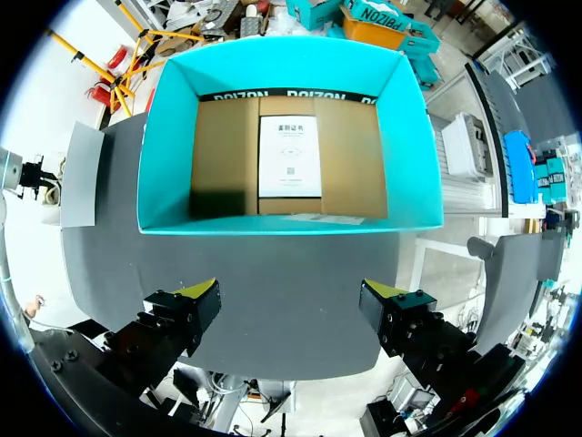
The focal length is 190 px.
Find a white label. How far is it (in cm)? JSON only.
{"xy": [289, 155], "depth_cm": 34.5}
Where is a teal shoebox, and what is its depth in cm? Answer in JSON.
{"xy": [292, 55], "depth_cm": 23.1}
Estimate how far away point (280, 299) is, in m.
0.351
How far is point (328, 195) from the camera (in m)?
0.345
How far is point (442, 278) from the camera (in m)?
0.459
